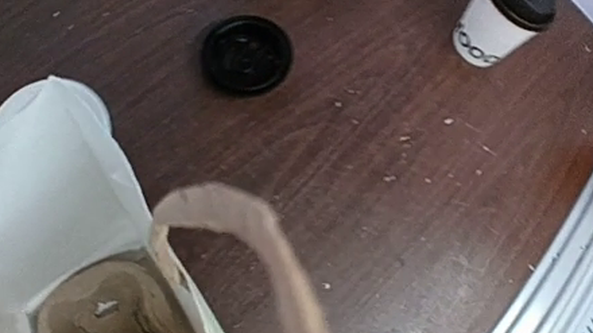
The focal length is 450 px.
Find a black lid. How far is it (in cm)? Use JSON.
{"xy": [245, 49], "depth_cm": 44.4}
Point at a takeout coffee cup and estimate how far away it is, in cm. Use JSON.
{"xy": [512, 6], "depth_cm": 39.3}
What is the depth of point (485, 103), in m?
0.494
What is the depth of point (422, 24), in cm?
50.8
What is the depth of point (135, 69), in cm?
42.6
